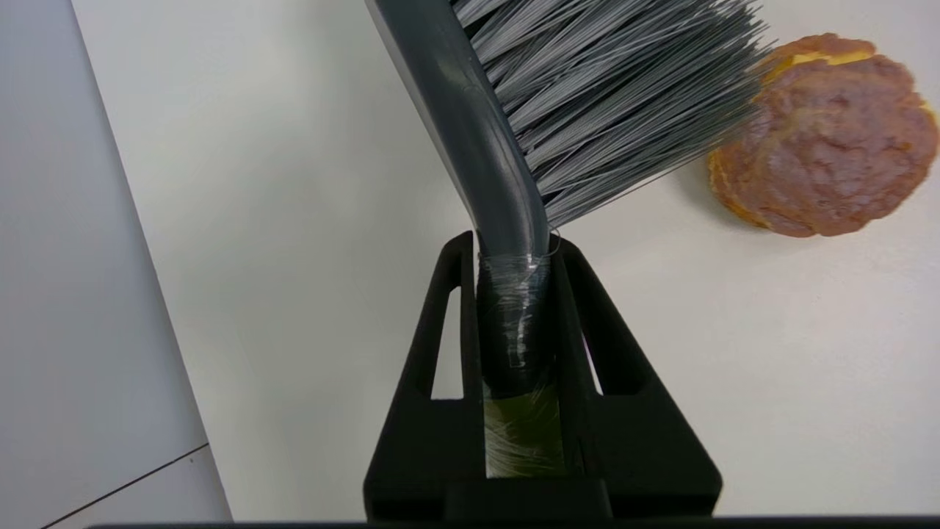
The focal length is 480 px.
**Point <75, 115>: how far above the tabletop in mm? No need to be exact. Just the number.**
20

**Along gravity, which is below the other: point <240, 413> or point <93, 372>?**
point <240, 413>

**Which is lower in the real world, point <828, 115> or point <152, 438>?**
point <152, 438>

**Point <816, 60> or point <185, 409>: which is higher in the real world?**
point <816, 60>

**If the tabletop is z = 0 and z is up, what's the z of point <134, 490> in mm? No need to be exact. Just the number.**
33

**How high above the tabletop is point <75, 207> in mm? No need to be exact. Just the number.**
34

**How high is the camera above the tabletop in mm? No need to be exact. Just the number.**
244

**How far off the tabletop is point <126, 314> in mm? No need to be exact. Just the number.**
20

